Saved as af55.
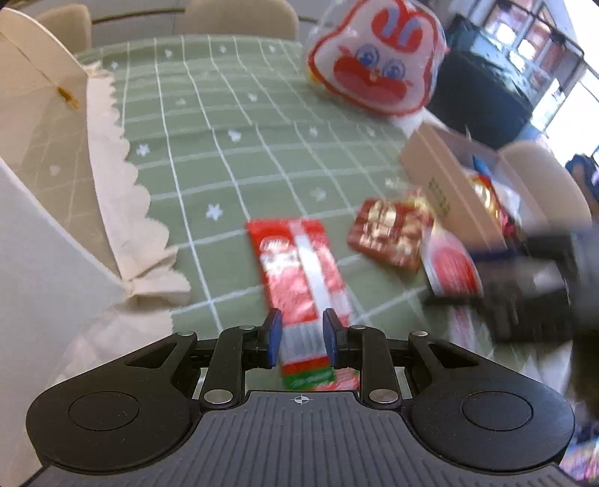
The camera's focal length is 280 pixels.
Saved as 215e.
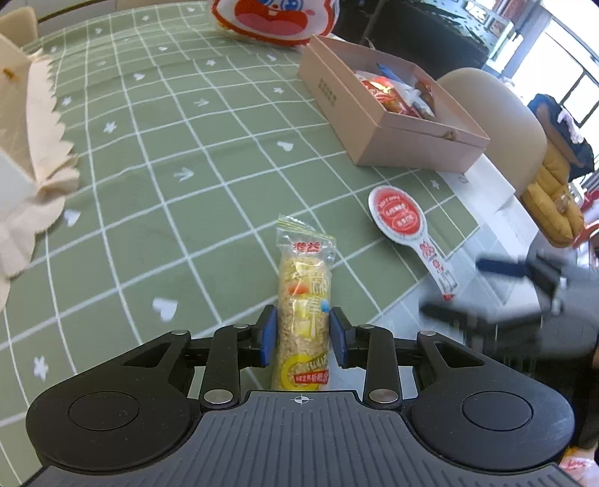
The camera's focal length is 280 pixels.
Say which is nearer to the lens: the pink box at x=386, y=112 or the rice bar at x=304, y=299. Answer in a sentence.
Weighing the pink box at x=386, y=112 against the rice bar at x=304, y=299 for camera distance, the nearer is the rice bar.
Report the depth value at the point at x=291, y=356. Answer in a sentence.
The point at x=291, y=356 appears at a camera distance of 5.2 inches.
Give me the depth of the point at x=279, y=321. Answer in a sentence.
The scene depth at the point at x=279, y=321 is 5.6 inches.
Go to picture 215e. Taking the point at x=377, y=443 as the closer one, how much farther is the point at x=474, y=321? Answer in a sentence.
Along the optical axis, the point at x=474, y=321 is offset behind the point at x=377, y=443 by 4.0 inches.
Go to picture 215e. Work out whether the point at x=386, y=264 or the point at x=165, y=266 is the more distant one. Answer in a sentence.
Of the point at x=386, y=264 and the point at x=165, y=266, the camera is farther from the point at x=386, y=264.
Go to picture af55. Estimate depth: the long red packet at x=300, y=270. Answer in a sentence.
The camera is separated from the long red packet at x=300, y=270 by 7.9 inches.
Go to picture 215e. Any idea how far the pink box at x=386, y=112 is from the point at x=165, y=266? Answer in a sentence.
Measured in 3D, the distance from the pink box at x=386, y=112 to the point at x=165, y=266 is 8.3 inches.
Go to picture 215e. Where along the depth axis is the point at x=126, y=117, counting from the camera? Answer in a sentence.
The z-distance from the camera to the point at x=126, y=117 is 8.7 inches.
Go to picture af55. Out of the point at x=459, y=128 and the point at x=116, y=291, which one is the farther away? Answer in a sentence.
Between the point at x=459, y=128 and the point at x=116, y=291, the greater distance from the camera belongs to the point at x=459, y=128.
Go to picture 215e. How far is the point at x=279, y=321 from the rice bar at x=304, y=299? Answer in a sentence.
The distance of the point at x=279, y=321 from the rice bar at x=304, y=299 is about 0.7 inches.
